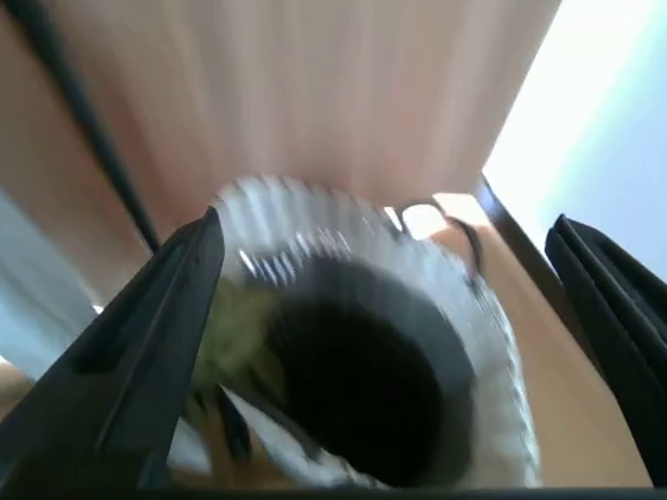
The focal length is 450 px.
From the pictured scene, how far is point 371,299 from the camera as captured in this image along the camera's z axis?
2.670ft

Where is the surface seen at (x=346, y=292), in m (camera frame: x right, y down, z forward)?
(0.025, 0.077, 0.823)

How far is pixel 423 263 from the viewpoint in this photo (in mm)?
707

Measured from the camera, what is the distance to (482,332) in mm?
635

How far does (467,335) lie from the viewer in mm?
672

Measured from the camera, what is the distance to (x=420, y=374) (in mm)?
786

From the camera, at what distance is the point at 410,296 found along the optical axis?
762 mm

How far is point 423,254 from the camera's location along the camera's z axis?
2.291 feet

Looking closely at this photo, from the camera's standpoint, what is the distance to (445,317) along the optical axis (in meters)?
0.709

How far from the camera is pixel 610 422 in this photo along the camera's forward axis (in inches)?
37.64
